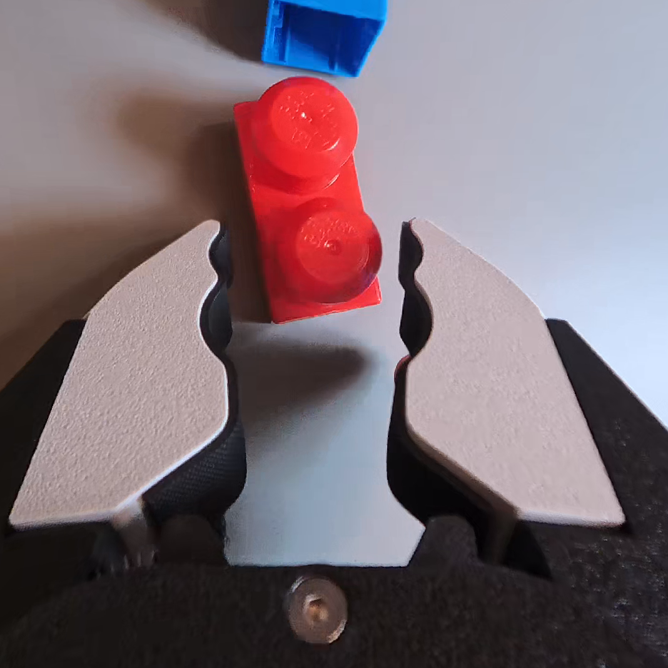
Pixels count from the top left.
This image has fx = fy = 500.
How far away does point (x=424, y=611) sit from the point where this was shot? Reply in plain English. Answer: It's 5.5 centimeters away.
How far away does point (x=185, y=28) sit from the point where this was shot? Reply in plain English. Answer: It's 14.7 centimeters away.
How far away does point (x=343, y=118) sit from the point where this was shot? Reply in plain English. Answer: It's 11.7 centimeters away.
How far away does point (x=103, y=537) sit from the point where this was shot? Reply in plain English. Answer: It's 6.4 centimeters away.
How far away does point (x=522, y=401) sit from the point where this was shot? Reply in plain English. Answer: It's 8.0 centimeters away.
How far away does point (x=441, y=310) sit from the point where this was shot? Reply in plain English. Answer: It's 9.6 centimeters away.
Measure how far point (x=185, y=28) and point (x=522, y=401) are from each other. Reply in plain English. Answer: ~14.8 centimeters
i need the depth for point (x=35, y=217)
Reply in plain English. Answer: It's roughly 14.1 centimeters from the lens.
